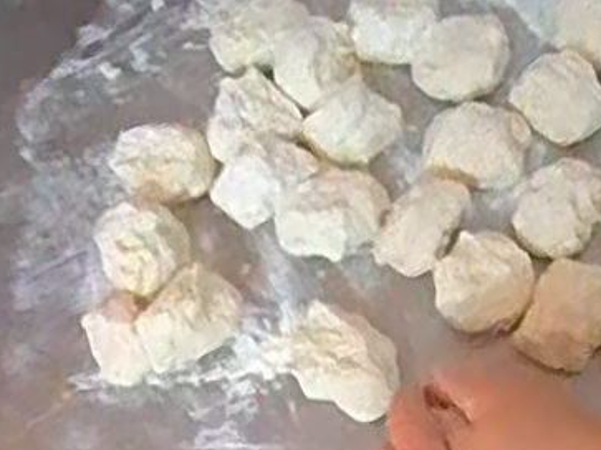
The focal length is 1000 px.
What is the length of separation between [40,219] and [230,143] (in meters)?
0.12

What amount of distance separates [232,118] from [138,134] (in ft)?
0.20

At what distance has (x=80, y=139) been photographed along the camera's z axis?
658mm

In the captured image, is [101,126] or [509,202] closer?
[509,202]

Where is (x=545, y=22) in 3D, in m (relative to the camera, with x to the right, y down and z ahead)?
(0.159, -0.132, 0.640)

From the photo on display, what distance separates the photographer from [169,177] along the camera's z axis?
24.17 inches

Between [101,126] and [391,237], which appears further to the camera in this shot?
[101,126]

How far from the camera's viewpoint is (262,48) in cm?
63.9

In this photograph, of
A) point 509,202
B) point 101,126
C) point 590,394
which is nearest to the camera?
point 590,394

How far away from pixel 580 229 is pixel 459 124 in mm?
96

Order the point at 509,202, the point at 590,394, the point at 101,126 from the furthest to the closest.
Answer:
the point at 101,126, the point at 509,202, the point at 590,394

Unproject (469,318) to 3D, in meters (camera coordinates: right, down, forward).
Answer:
(0.093, 0.052, 0.546)

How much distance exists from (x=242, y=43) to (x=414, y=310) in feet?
0.67

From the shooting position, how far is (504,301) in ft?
1.79

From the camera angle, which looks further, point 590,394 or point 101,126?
point 101,126

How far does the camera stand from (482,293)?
0.55m

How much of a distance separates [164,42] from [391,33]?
152 millimetres

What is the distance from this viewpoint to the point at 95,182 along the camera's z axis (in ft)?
2.10

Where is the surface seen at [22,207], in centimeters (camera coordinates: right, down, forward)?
(-16.7, -1.0, 64.0)

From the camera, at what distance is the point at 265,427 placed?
0.55m

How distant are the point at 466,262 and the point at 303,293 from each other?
3.88 inches

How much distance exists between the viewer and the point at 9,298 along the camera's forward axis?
612 millimetres

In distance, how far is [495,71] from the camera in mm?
619
